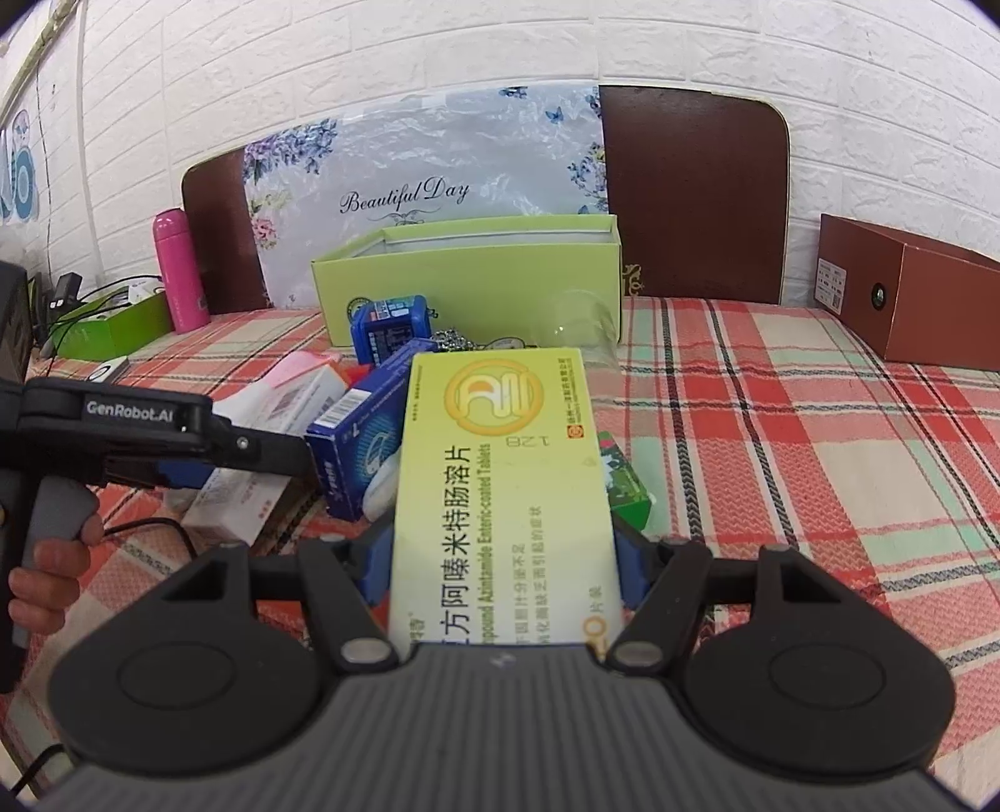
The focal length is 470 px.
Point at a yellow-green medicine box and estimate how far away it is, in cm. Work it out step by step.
Position in the image: (504, 463)
Endpoints: (397, 504), (607, 493)
Size in pixels = √((607 − 397)² + (504 − 493)²) = 210 px
True size ≈ 5.9 cm
Distance = focal length × true size / size in pixels = 470 × 5.9 / 210 = 13.2 cm
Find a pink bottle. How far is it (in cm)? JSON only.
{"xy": [179, 275], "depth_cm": 56.2}
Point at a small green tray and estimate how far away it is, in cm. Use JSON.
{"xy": [107, 325], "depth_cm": 48.7}
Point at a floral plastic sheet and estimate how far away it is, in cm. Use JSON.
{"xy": [425, 188], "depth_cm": 49.8}
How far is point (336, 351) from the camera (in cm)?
42.6
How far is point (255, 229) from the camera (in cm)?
56.4
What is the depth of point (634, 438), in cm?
27.6
